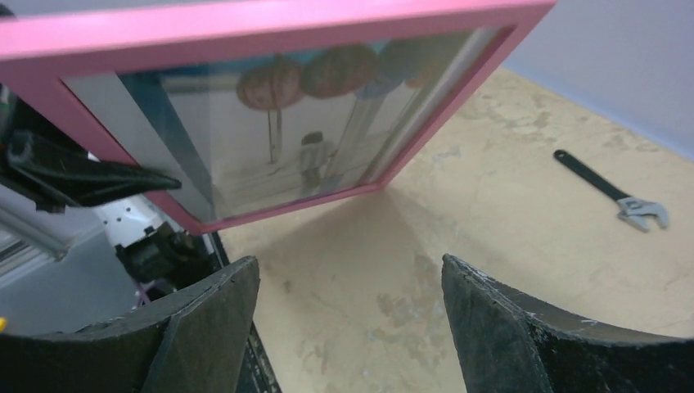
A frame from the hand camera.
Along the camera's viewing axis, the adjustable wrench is 505 millimeters out.
